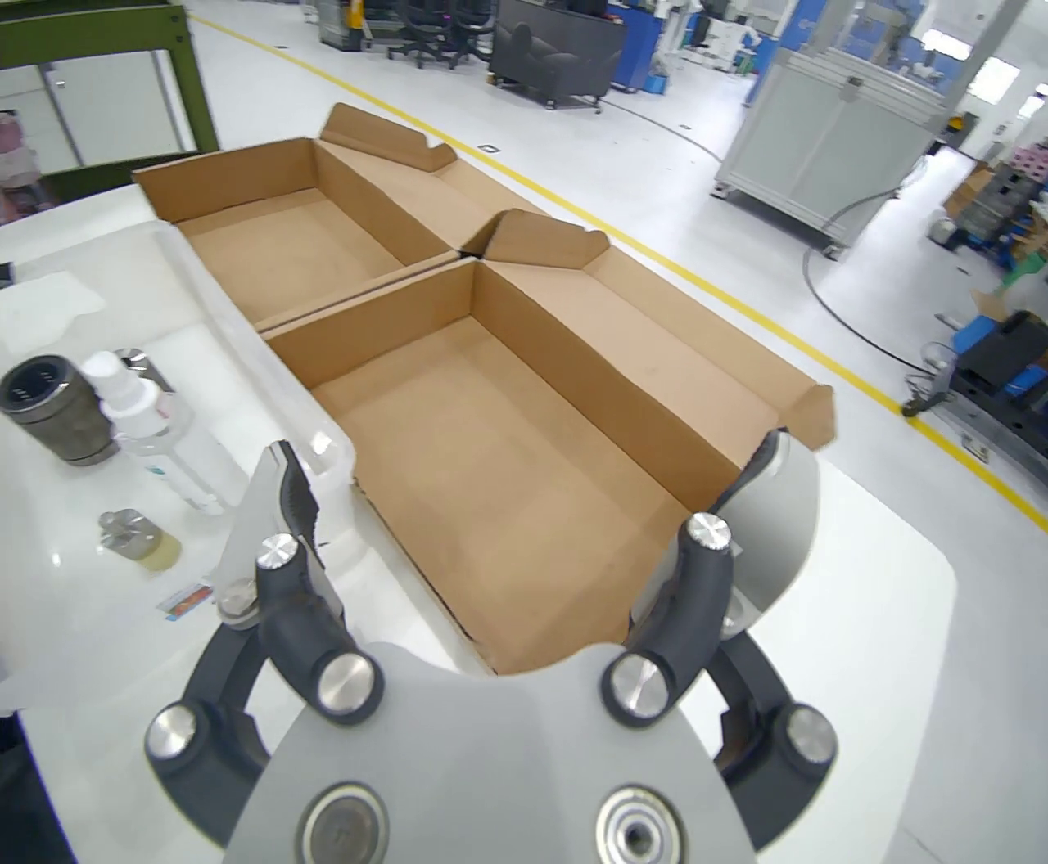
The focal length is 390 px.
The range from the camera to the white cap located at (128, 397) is 186 mm.
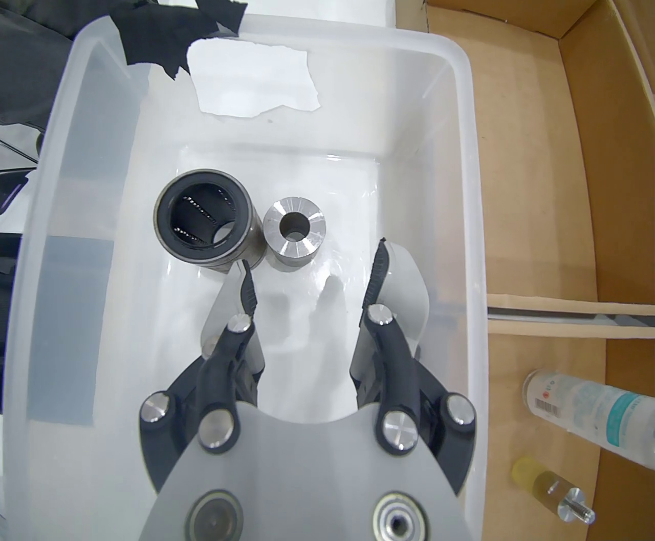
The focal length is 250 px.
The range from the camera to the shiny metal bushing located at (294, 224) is 162 mm.
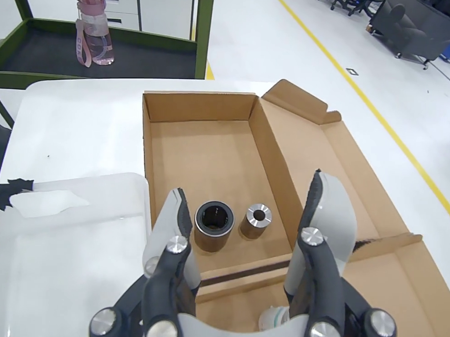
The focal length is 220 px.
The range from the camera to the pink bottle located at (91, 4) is 604 mm.
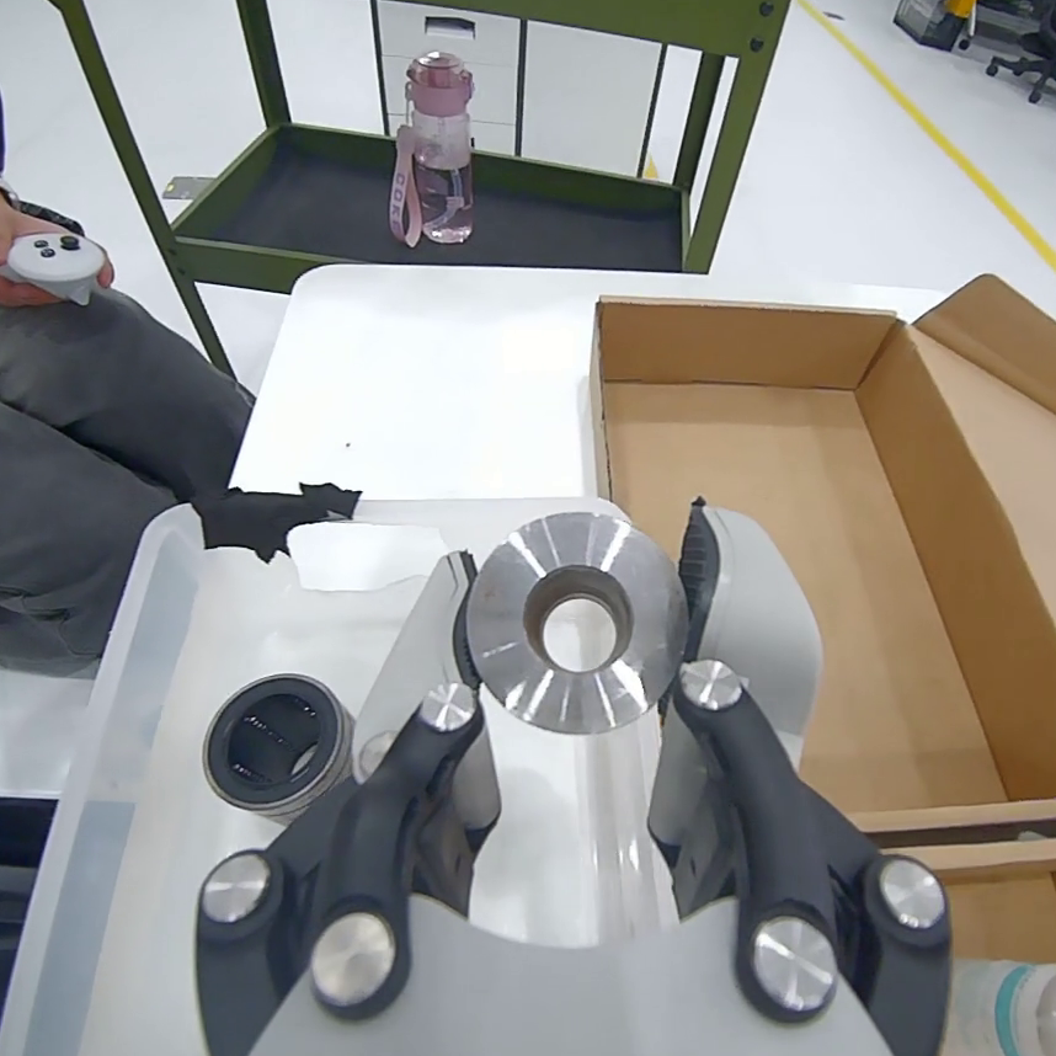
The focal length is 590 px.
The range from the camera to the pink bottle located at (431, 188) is 797 mm.
